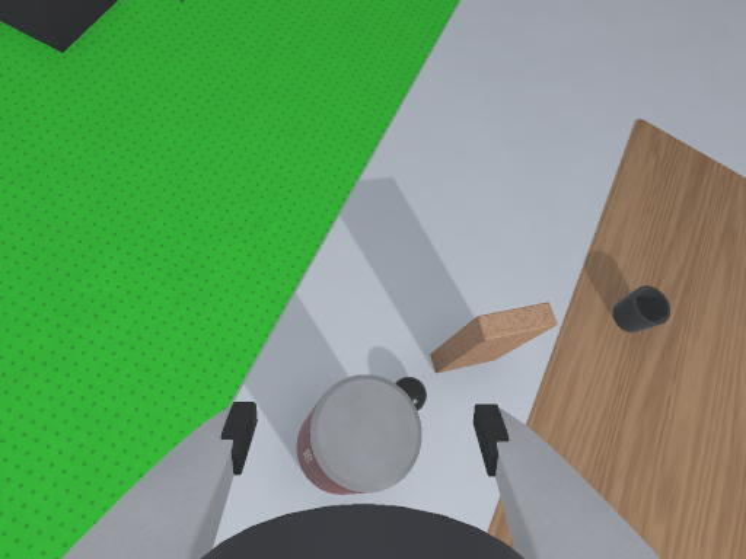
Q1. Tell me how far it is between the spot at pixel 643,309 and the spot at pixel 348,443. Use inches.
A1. 14.5

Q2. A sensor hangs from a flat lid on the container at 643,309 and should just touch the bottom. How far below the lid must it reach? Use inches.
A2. 1.1

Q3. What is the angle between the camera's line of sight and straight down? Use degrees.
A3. 26

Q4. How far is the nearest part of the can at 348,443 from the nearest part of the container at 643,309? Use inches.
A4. 10.6

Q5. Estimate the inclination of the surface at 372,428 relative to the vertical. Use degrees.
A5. 90

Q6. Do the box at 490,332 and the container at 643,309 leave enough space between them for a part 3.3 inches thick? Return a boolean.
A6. True

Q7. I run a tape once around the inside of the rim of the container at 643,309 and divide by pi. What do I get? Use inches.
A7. 1.4

